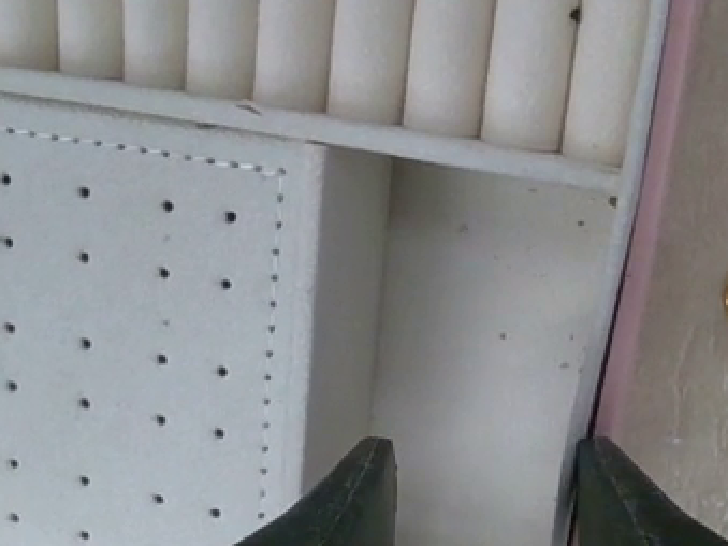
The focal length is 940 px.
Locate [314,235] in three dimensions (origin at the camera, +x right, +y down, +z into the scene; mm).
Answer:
(-7, -6, 157)

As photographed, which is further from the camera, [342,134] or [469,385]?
[469,385]

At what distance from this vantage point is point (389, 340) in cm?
19.5

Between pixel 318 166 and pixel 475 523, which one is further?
pixel 475 523

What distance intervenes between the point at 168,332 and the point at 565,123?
3.14 inches

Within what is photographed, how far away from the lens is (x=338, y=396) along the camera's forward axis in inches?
7.03

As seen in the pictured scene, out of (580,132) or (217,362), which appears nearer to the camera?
(580,132)

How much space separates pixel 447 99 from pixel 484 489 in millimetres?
85

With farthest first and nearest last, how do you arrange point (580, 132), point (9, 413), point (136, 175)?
point (9, 413)
point (136, 175)
point (580, 132)

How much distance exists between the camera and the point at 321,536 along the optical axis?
100 mm

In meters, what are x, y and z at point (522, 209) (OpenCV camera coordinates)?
(0.031, -0.012, 0.179)

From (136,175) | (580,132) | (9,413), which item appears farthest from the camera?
(9,413)

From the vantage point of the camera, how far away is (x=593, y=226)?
0.573ft

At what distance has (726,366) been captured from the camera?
211mm

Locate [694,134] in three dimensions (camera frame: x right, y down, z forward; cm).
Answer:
(7.4, -3.1, 20.5)

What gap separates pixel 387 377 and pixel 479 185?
0.045 meters

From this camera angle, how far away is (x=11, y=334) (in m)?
0.187

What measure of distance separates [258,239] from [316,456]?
0.042m

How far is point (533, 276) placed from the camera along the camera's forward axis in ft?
0.593

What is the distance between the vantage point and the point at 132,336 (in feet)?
0.582

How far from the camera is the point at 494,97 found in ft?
0.498

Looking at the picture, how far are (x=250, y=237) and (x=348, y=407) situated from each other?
4.1 cm
